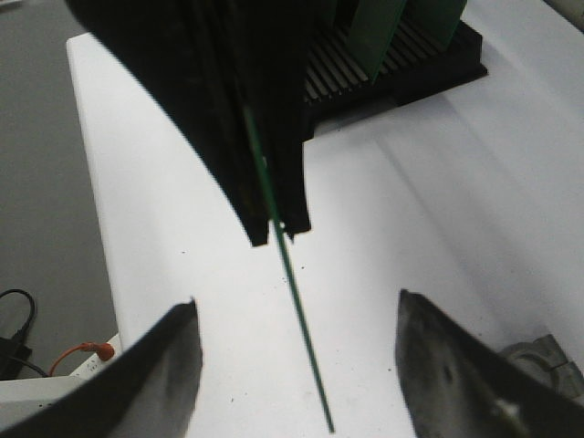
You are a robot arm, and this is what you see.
Aligning the TCP with the black rack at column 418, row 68 requires a shift to the right.
The distance from the camera to the black rack is 39.3 centimetres.
Aiming the end effector at the black rack requires, in the camera image, a move up.
